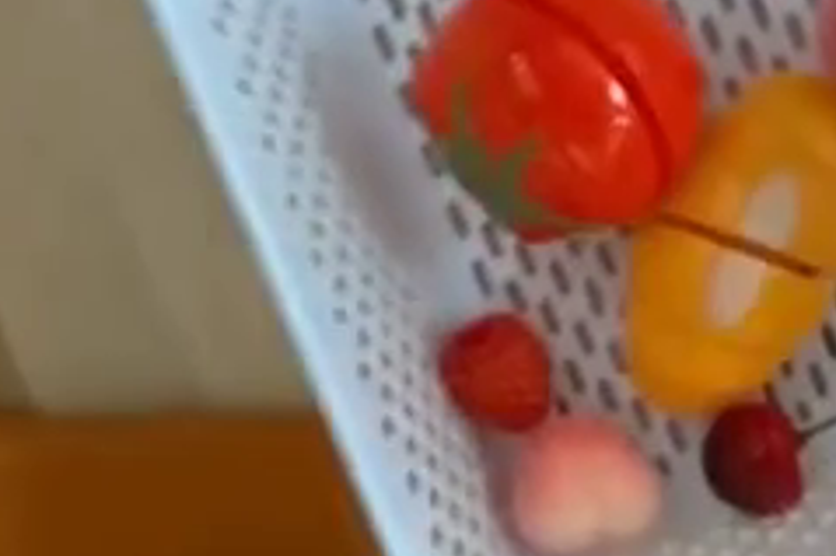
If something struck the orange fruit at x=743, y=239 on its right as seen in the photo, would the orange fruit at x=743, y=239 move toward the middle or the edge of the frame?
the middle
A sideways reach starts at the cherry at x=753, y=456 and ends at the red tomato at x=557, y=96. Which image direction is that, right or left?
left
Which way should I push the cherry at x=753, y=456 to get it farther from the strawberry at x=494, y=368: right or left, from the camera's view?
right
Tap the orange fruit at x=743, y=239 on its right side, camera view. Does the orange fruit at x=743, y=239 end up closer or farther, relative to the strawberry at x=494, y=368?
closer
